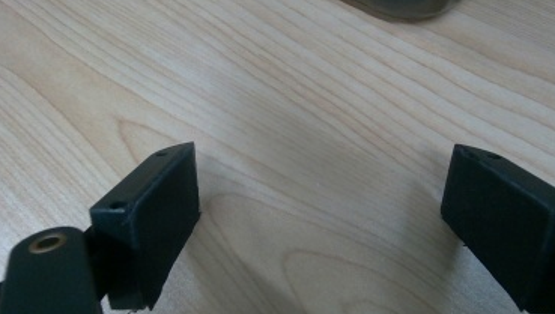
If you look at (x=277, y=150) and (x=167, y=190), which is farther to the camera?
(x=277, y=150)

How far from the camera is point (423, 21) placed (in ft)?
0.456

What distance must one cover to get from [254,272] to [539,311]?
0.218ft

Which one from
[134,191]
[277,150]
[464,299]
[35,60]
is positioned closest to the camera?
[134,191]

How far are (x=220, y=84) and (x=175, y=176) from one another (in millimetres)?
59

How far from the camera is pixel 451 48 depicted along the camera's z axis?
13.1 centimetres

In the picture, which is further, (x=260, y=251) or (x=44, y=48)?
(x=44, y=48)

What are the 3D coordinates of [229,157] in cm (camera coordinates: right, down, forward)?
(-1.6, 0.0, 11.2)

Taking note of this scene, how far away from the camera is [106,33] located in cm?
14.1

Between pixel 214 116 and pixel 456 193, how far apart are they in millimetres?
82

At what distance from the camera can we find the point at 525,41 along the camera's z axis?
0.433 ft

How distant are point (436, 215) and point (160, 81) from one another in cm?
11.0

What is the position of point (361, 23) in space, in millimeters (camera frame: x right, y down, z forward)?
(37, -58, 139)

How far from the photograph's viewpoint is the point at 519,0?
14.3cm

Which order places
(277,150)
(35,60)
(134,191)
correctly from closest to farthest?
(134,191), (277,150), (35,60)

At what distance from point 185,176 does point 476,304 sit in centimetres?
8.6

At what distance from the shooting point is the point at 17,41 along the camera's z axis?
14.1 centimetres

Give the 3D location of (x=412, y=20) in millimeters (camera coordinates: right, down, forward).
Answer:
(59, -60, 139)

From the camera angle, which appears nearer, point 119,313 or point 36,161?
point 119,313

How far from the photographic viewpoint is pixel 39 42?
0.459ft

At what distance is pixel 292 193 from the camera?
106 millimetres

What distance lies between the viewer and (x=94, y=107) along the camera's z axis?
4.87 inches

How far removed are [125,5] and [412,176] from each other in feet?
0.471
